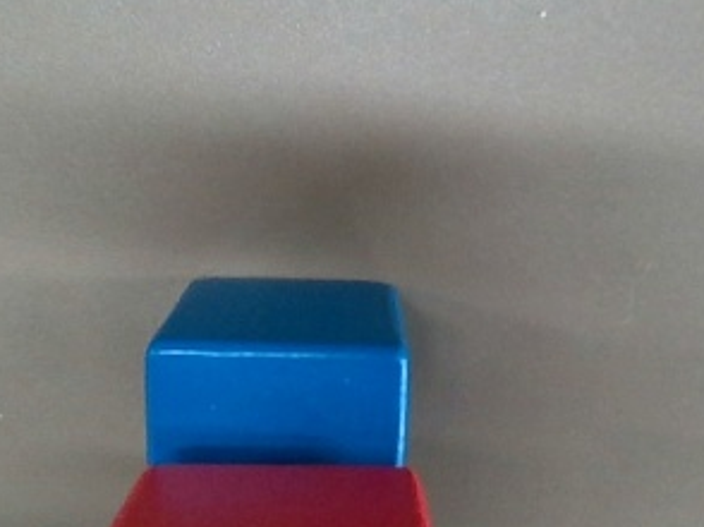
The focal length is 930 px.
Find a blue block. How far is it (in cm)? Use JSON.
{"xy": [264, 367], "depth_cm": 17.2}
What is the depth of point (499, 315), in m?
0.219
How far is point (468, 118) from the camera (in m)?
0.208
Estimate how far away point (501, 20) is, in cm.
20.2
